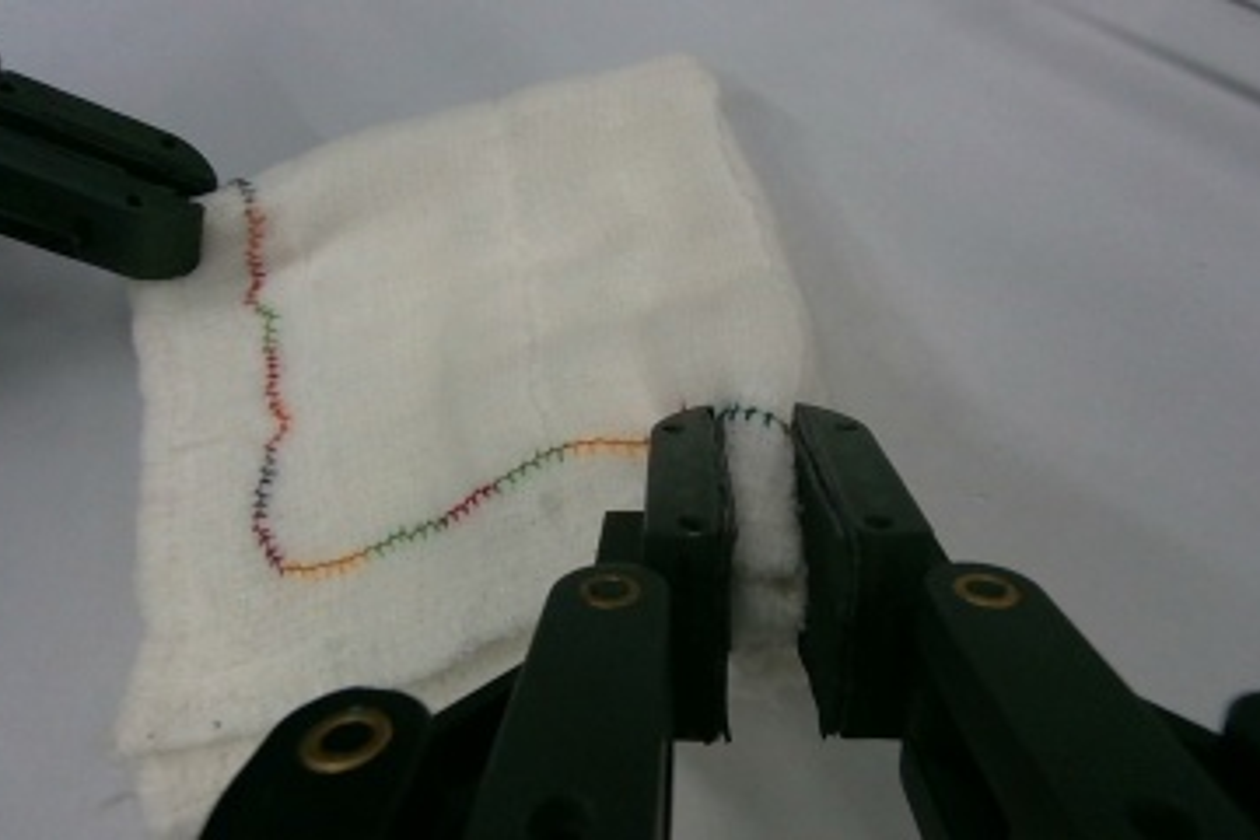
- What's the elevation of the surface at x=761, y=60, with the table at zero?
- 0.0 centimeters
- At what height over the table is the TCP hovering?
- 2.8 centimeters
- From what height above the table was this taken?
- 13.2 centimeters
